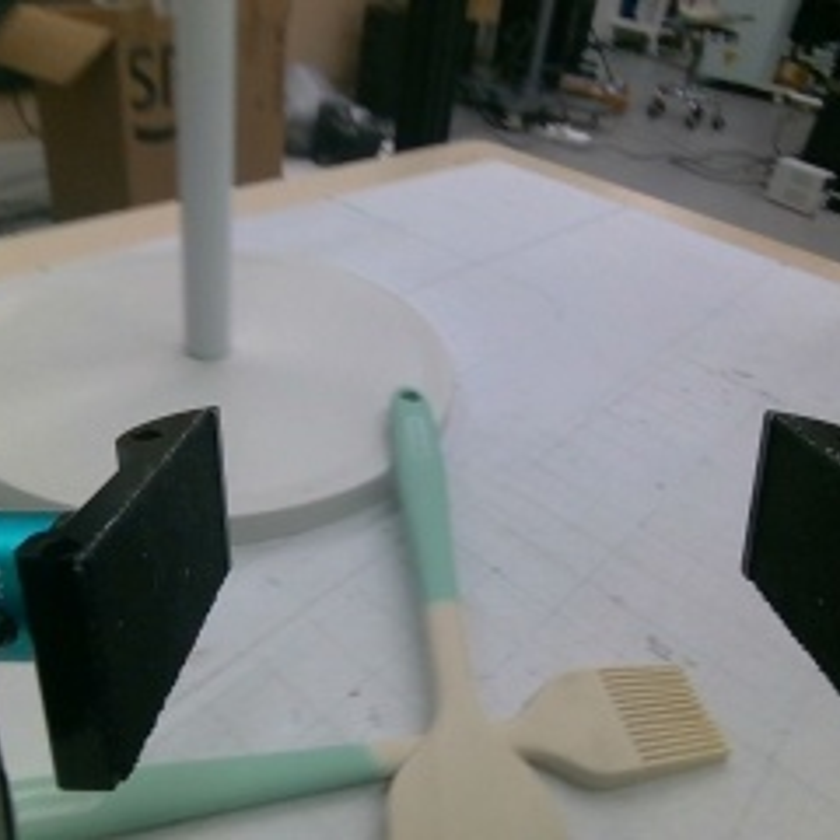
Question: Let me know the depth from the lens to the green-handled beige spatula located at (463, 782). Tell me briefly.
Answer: Depth: 188 millimetres.

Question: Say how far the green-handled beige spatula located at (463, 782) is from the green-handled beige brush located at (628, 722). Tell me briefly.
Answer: Straight line: 47 millimetres.

